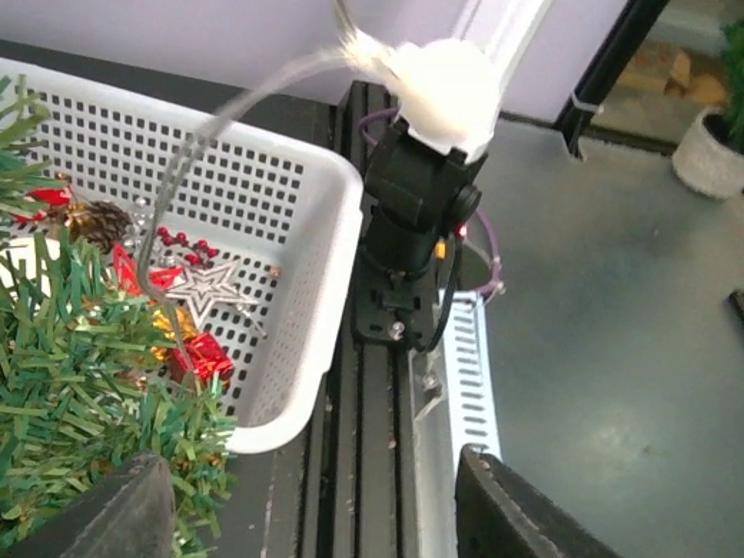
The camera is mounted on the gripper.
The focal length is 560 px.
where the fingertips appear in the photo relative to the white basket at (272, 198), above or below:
below
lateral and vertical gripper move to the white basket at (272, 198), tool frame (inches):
left by 1.6; down by 2.7
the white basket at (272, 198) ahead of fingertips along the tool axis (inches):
15.4
